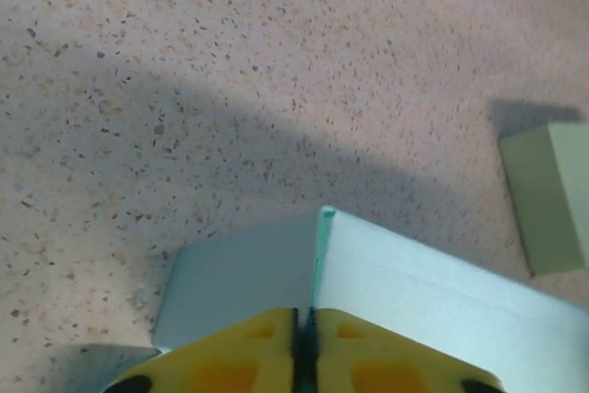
Would the pale green box located at [576, 193] get closer to the centre if the camera's view shifted left?
A. yes
B. no
Answer: B. no
If a grasp were aimed at the exact centre of this view, on which side of the gripper would the pale green box located at [576, 193] be, left or right?
A. right
B. left
Answer: A. right
